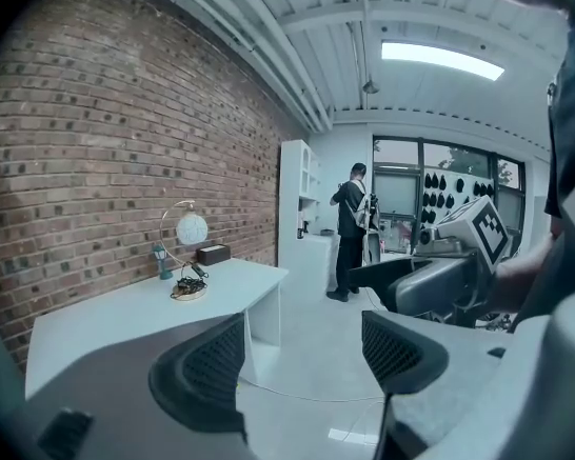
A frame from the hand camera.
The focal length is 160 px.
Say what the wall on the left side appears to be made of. brick
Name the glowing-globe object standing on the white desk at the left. a table lamp
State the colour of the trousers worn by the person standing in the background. black
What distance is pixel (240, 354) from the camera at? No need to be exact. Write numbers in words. Three inches
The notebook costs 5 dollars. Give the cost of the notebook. 5 dollars
